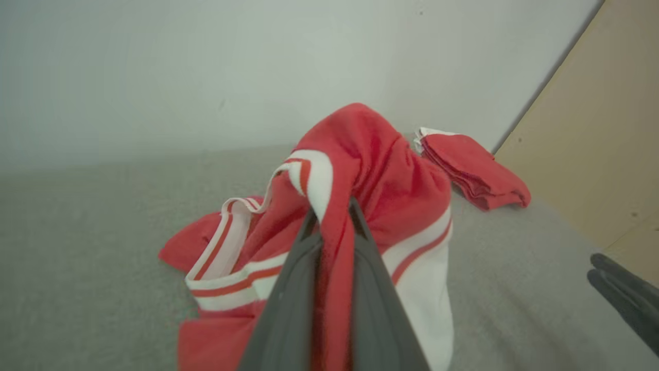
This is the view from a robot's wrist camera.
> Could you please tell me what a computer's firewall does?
It filters network traffic.
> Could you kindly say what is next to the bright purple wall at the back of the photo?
The wall at the back is actually a pale whitish-grey rather than bright purple, and the grey surface meets it.
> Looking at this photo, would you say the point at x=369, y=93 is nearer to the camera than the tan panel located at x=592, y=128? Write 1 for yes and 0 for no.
1
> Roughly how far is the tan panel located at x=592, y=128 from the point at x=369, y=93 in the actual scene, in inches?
Roughly 31.1 inches
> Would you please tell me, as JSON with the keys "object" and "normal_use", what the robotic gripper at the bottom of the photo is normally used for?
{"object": "robotic gripper", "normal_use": "grasping, holding and moving objects"}
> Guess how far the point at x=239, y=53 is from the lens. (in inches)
Roughly 14.7 inches
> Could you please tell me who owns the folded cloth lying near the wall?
I'm sorry, but the photo can't show who owns that folded cloth.
